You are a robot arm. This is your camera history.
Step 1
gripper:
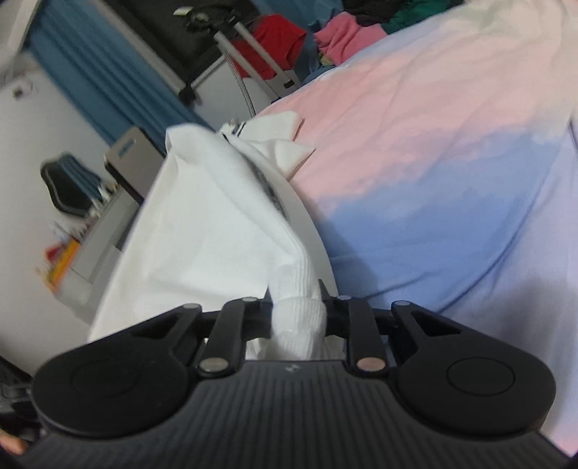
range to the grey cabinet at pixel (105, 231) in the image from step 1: 1237 mm
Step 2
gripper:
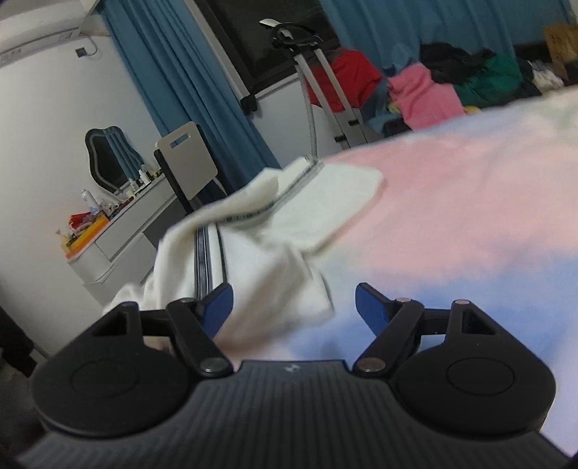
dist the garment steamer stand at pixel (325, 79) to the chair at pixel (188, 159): 863 mm
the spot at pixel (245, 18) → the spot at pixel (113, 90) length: 1218 mm
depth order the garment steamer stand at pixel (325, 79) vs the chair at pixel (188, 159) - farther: The chair
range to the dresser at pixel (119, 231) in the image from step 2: 1207 mm
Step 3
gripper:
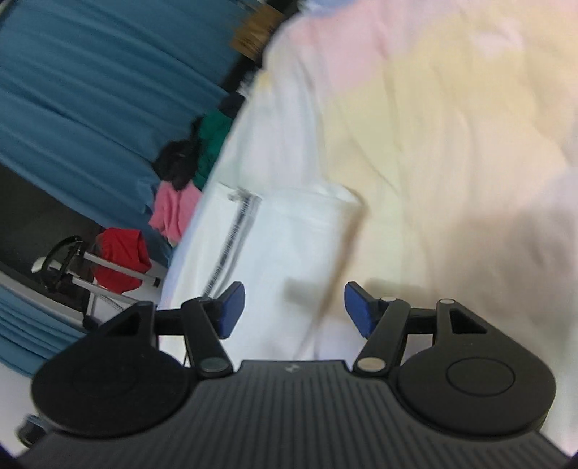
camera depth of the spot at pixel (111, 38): 912 mm
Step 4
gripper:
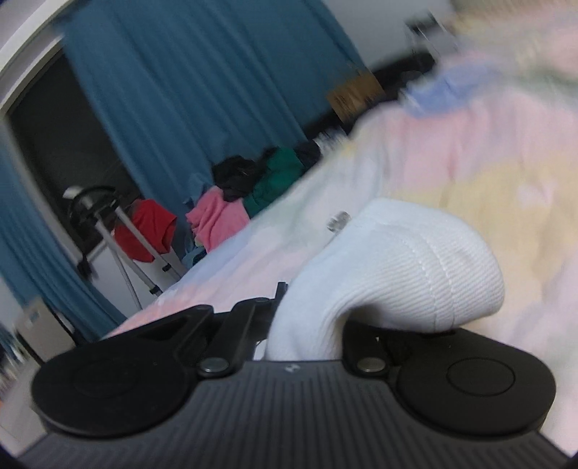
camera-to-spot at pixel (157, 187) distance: 1432 mm
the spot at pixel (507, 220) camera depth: 206 mm
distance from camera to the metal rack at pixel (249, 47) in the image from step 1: 1074 mm
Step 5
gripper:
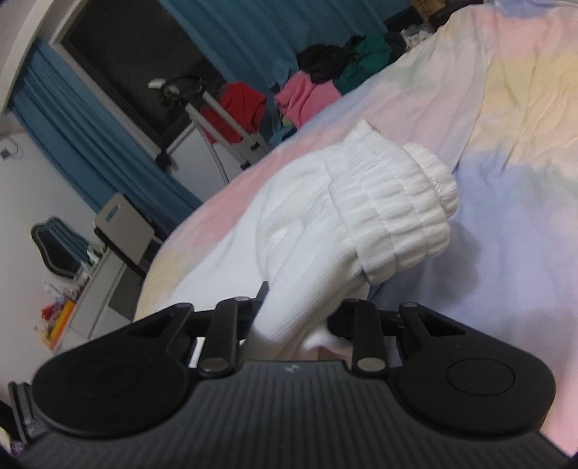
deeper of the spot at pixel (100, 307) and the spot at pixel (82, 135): The spot at pixel (82, 135)
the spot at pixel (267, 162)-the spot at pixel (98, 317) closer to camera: The spot at pixel (267, 162)
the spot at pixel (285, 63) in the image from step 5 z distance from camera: 1358 mm
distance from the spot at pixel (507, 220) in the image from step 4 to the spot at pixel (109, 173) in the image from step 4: 1952 mm
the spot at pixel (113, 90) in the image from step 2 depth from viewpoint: 1636 mm
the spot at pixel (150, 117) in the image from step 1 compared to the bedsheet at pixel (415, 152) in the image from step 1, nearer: The bedsheet at pixel (415, 152) in the image from step 1
